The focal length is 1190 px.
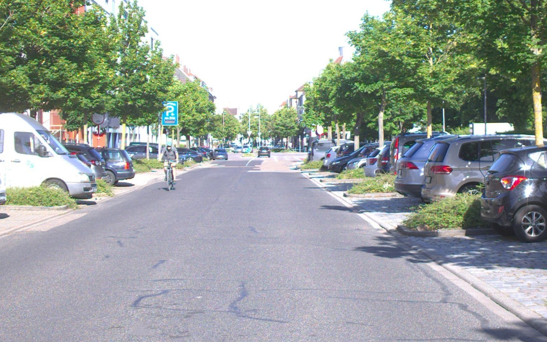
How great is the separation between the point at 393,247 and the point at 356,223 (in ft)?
15.4

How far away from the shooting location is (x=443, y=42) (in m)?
34.6

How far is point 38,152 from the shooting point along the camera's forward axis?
3200cm

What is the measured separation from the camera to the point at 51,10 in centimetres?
3689

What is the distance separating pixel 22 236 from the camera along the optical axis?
20.8 m

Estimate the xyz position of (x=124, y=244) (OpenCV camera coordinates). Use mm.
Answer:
(-2298, 1123, 18344)

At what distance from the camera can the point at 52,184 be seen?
1191 inches

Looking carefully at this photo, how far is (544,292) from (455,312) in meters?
1.59

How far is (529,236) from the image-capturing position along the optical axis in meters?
17.9

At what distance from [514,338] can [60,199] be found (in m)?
21.2

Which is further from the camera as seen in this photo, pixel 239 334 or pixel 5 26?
pixel 5 26

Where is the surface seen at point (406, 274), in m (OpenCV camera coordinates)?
(1.59, 1.22, 14.15)

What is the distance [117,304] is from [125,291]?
89 centimetres

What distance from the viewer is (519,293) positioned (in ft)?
40.1

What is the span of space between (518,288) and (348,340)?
3.89 m

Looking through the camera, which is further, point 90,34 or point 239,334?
point 90,34

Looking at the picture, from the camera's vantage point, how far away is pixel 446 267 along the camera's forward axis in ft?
49.9

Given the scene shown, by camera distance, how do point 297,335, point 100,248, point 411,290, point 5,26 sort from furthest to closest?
point 5,26, point 100,248, point 411,290, point 297,335

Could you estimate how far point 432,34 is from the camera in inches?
1334

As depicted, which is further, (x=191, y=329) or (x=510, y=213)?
(x=510, y=213)

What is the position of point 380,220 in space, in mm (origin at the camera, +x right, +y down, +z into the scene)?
(2176, 1008, 24242)

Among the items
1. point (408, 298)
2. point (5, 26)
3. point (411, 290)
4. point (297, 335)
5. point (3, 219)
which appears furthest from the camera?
point (5, 26)

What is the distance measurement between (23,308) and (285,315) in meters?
2.53
